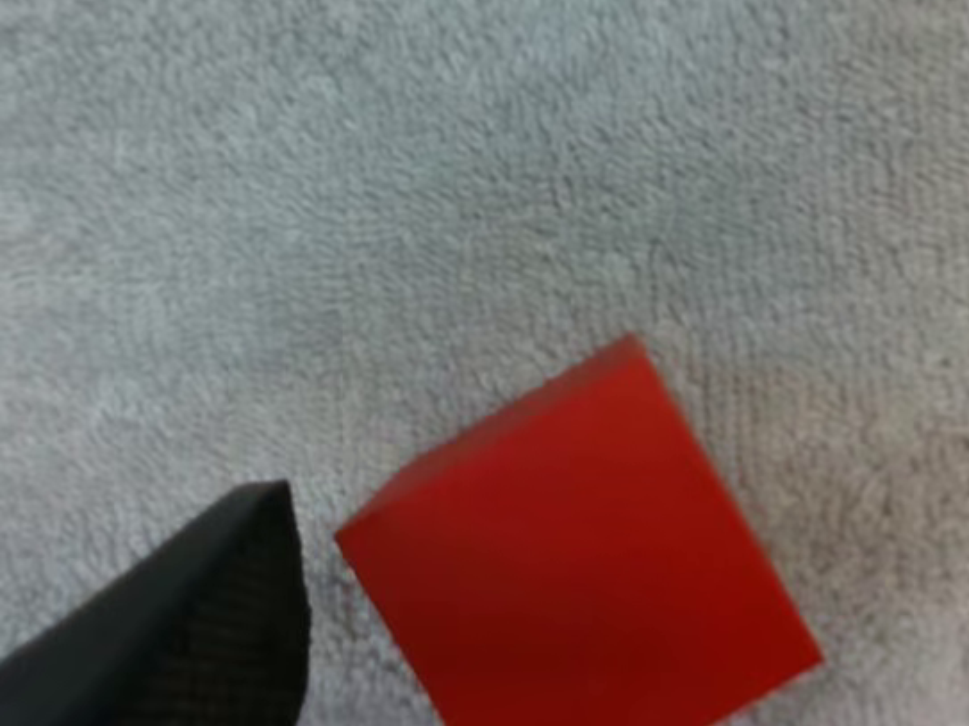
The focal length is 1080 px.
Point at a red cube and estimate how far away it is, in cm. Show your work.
Pixel: (564, 573)
Edges: (420, 677), (728, 495)
Apparent size = sqrt((728 - 420)^2 + (677 - 495)^2) = 358 px
Physical size: about 3.7 cm
Distance = focal length * physical size / apparent size = 1080 * 3.7 / 358 = 11.2 cm
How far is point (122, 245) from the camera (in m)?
0.15
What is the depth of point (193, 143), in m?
0.15
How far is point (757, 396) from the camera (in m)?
0.15
